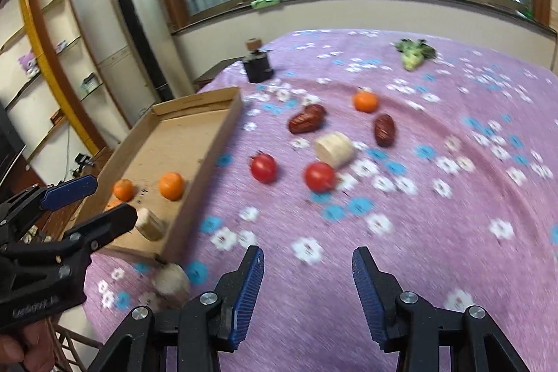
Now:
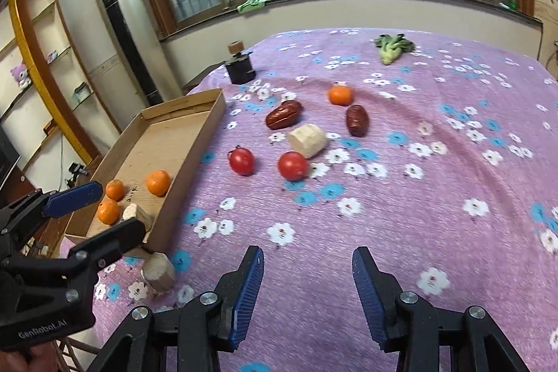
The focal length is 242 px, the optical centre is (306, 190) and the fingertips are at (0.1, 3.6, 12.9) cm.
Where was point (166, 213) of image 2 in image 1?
[180, 219]
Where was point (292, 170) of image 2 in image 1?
[318, 181]
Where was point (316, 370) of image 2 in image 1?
out of view
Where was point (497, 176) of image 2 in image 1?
[521, 197]
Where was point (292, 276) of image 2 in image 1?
[319, 295]
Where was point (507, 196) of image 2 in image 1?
[530, 218]
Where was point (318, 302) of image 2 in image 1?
[346, 324]
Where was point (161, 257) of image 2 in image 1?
[175, 269]
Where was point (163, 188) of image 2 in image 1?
[176, 192]
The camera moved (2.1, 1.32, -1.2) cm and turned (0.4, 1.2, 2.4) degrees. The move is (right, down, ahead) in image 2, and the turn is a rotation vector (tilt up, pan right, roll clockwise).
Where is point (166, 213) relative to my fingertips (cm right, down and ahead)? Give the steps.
In image 1: (180, 219)
Lens distortion: too large to triangulate
Depth ≈ 22.6 cm
Right of the camera ≈ -14.9 cm
Down from the camera ≈ 2.4 cm
Offset = (right, down, depth) - fingertips = (-14.9, 2.4, 22.6) - (0.1, 3.6, 12.9) = (-15.0, -1.2, 9.7) cm
Would the fingertips close on that exact spot? no
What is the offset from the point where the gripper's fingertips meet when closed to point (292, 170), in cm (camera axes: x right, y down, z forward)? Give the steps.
In image 1: (318, 181)
Lens distortion: small
With the camera's turn undone = (318, 181) rotated by (-0.4, -1.2, -2.4) degrees = (313, 182)
Disparity in x = 313 - 292 = 21 px
Pixels from centre = 313 - 306 = 7 px
Depth = (focal length · move right - pixels from centre · move ahead) / disparity = (242 · 2.1 - 7 · (-1.2)) / 21 = (508.2 - (-8.4)) / 21 = 516.6 / 21 = 24.6 cm
Right of the camera = (x - centre x) · depth / focal length = (292 - 306) · 24.6 / 242 = -1.4 cm
Down from the camera = (y - centre y) · depth / focal length = (170 - 190) · 24.6 / 242 = -2.0 cm
Offset = (right, down, depth) - fingertips = (-1.4, -2.0, 24.6) - (0.1, 3.6, 12.9) = (-1.5, -5.6, 11.7) cm
Would the fingertips close on that exact spot? no
